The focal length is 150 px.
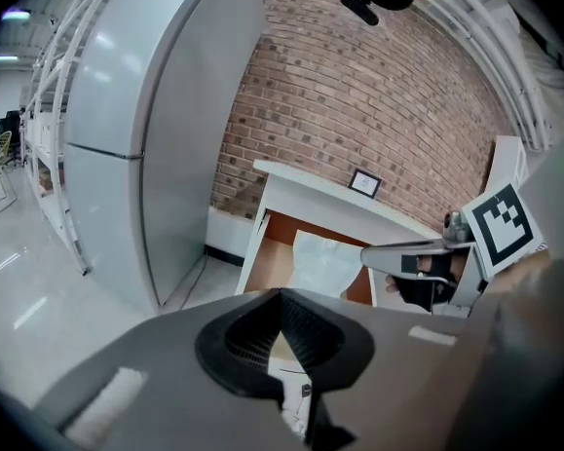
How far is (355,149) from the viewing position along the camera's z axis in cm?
72.6

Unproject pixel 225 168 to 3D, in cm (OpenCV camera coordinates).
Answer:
(-33.4, -33.9, 80.2)

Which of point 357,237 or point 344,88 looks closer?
point 357,237

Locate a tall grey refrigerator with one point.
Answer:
(157, 117)

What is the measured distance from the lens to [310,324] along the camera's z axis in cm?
7.6

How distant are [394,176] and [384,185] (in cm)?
9.6

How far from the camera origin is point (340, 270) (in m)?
0.189

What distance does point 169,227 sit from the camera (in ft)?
1.603

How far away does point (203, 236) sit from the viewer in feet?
2.883

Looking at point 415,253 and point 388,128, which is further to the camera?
point 388,128

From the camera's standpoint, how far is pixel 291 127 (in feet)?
2.285

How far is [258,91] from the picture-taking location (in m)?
0.616

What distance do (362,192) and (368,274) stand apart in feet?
1.764

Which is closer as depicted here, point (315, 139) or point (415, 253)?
point (415, 253)

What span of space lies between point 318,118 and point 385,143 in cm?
43.0

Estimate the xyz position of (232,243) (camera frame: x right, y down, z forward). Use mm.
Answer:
(-329, 118, 948)

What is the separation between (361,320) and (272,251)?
0.355m

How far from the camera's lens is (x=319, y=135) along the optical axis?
2.325 feet
